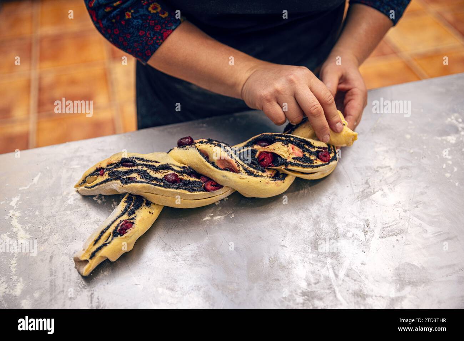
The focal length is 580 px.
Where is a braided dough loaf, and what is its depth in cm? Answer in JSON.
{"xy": [199, 181], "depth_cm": 75.7}
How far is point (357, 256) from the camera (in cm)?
72.6
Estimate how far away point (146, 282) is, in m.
0.704
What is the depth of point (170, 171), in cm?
75.8
